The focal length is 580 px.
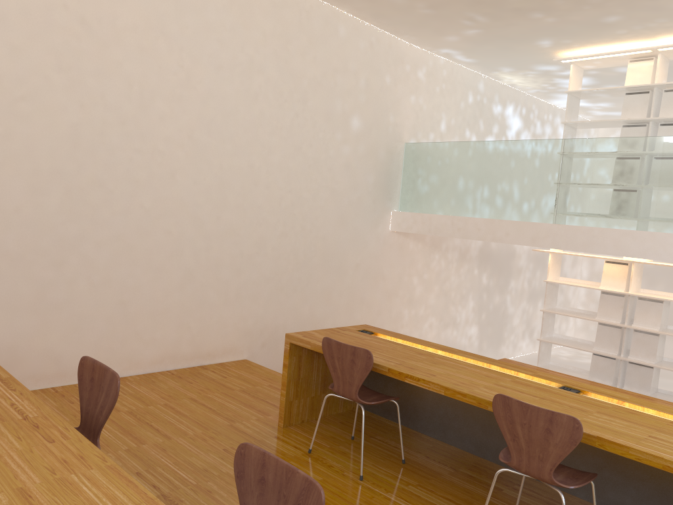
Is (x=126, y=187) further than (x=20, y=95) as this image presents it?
Yes

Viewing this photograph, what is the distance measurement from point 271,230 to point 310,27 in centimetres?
191

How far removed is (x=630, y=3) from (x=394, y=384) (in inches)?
144

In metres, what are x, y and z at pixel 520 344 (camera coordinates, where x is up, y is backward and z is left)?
(-1.43, -9.01, -2.84)

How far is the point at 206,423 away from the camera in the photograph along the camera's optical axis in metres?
3.68

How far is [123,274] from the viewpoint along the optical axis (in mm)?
4390

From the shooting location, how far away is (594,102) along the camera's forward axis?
8.48m

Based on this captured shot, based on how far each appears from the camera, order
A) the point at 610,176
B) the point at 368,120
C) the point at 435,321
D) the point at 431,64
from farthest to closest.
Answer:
the point at 435,321 → the point at 431,64 → the point at 368,120 → the point at 610,176

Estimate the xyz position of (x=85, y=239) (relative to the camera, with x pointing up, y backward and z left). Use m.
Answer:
(0.09, -4.16, 1.79)

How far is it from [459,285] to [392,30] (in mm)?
3325

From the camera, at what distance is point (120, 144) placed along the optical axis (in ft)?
14.0

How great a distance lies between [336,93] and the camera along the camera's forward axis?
5712 millimetres

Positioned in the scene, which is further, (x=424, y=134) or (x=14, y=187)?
(x=424, y=134)

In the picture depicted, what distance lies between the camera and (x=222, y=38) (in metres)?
4.75

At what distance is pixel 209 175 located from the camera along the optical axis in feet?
15.8

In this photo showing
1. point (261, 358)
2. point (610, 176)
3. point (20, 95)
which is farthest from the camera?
point (261, 358)

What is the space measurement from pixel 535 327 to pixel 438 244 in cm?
314

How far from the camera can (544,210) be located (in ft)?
17.6

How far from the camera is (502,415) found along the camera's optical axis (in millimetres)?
2478

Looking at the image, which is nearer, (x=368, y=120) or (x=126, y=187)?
(x=126, y=187)

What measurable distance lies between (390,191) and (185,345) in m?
2.85

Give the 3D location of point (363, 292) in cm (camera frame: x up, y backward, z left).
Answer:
(-43, -632, -30)

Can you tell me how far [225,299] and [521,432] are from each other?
10.4ft
